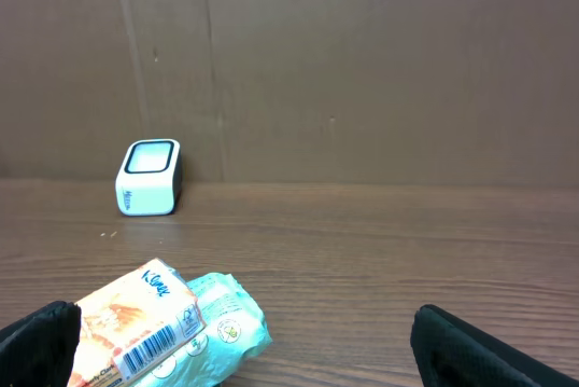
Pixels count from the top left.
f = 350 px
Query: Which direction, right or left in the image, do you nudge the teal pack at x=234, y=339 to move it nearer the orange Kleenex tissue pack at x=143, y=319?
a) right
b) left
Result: b)
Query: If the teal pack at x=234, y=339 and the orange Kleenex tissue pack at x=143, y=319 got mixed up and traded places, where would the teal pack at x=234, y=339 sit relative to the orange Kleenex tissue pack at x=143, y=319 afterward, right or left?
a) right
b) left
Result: b)
